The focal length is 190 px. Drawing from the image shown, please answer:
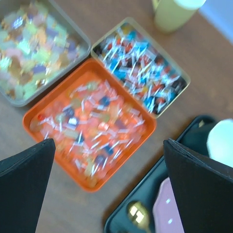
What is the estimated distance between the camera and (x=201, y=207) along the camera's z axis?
8.8 centimetres

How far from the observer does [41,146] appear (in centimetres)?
12.0

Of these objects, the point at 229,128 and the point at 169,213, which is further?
the point at 169,213

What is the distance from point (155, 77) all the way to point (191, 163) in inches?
13.49

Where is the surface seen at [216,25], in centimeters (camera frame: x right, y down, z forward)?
(25.9, -23.5, 50.1)

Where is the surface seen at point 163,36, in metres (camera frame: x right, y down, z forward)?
(0.114, -0.194, 0.466)

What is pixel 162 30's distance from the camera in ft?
1.515

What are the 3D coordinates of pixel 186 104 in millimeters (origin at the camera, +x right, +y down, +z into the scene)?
(161, -27, 447)

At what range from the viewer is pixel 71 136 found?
376 millimetres

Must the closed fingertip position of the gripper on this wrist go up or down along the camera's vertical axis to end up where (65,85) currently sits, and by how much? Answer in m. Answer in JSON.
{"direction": "up", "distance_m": 0.081}

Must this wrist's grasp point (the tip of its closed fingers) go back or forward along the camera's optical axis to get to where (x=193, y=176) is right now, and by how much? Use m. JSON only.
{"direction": "back", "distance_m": 0.053}

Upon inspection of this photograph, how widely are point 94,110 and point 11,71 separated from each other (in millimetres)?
184

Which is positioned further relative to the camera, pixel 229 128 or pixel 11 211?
pixel 229 128

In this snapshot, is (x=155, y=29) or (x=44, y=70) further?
(x=155, y=29)

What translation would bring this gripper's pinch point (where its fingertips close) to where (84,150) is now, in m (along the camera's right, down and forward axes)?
(-0.058, 0.048, 0.228)

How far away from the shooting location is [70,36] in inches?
16.22

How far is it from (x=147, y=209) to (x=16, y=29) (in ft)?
1.517

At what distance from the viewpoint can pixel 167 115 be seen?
43.4cm

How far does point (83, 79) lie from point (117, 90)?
0.074 meters

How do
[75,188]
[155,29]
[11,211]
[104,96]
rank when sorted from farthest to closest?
[155,29] → [104,96] → [75,188] → [11,211]

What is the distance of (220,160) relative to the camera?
314 mm

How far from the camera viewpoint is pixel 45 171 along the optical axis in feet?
0.413

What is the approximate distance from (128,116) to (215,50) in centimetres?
29.0

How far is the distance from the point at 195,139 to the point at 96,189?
204 millimetres

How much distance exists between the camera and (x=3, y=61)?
1.229ft

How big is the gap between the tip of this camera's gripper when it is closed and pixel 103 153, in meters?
0.241

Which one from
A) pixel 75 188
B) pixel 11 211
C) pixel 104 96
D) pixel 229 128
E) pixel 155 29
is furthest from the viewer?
pixel 155 29
